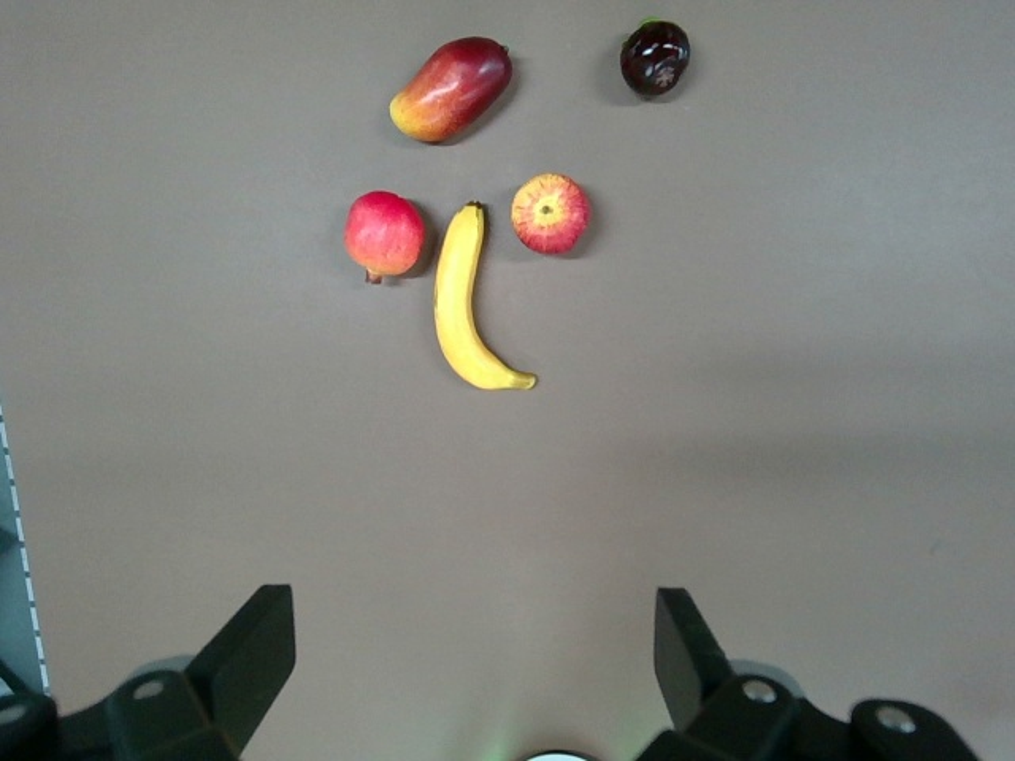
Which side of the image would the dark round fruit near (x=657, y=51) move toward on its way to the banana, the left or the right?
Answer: left
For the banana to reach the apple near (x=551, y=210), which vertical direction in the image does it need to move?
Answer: up
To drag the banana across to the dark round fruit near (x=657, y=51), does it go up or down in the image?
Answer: up
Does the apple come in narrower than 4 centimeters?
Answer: no
